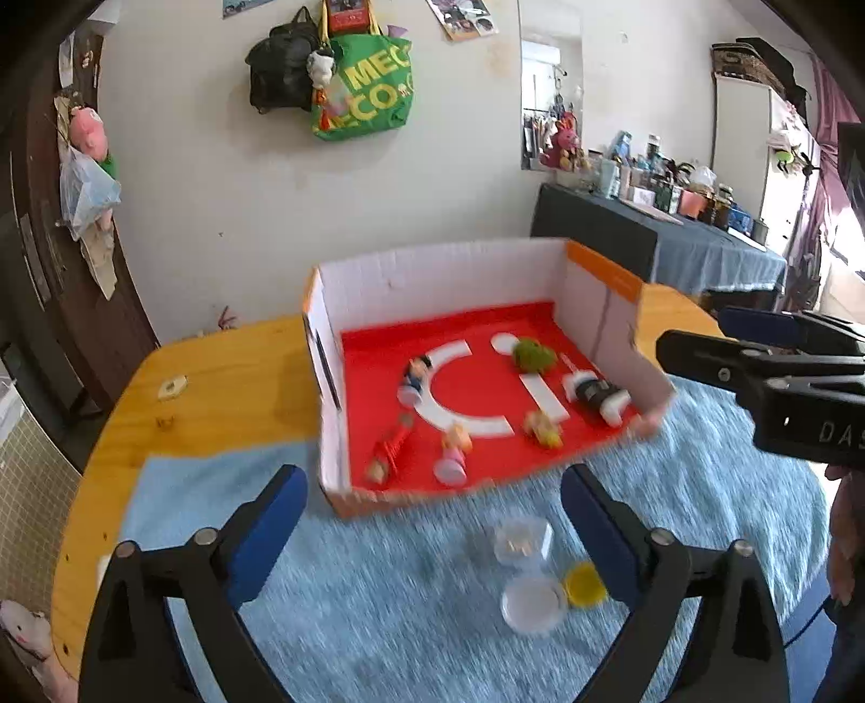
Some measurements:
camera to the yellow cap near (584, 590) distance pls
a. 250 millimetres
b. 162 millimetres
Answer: b.
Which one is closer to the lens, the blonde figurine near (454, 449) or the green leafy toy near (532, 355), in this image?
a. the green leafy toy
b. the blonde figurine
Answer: b.
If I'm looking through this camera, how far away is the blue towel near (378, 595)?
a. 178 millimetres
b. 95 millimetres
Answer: a.
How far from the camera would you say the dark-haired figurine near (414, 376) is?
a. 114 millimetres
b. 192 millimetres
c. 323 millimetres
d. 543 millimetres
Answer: c.
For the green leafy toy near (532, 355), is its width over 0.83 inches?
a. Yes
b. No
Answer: a.
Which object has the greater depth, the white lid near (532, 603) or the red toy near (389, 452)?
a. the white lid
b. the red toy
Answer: b.
